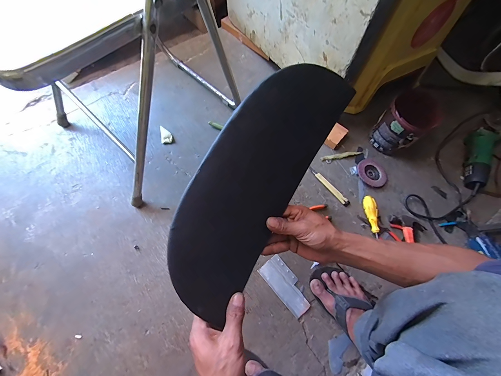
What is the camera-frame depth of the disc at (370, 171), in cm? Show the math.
Edges: (359, 162), (384, 185)
Actual span parallel to the image plane: about 10.9 cm
Span in pixels = sqrt((384 - 359)^2 + (185 - 162)^2) = 34 px
Focal length: about 230 px
Distance from the camera = focal length * actual span / span in pixels = 230 * 10.9 / 34 = 73.7 cm
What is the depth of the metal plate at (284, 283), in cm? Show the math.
Edges: (266, 261), (307, 310)
Actual span parallel to the image plane: about 16.8 cm
Span in pixels = sqrt((307 - 266)^2 + (310 - 261)^2) = 64 px
Distance from the camera = focal length * actual span / span in pixels = 230 * 16.8 / 64 = 60.4 cm
